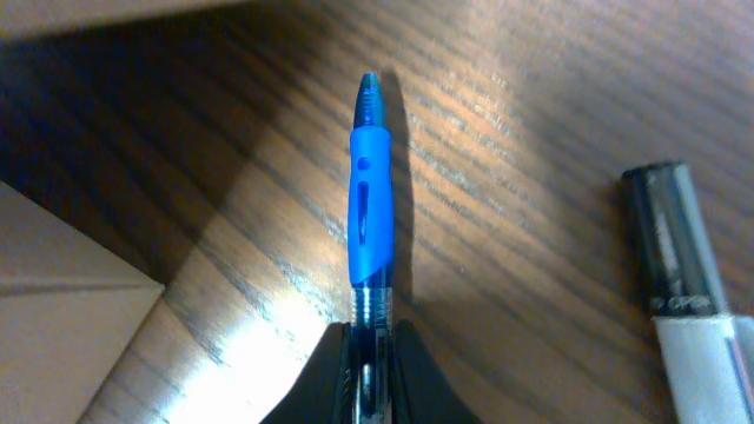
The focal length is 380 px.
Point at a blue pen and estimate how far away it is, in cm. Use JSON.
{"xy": [370, 190], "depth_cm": 9.3}
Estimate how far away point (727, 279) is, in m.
0.103
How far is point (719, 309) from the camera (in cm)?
8.8
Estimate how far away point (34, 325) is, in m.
0.072
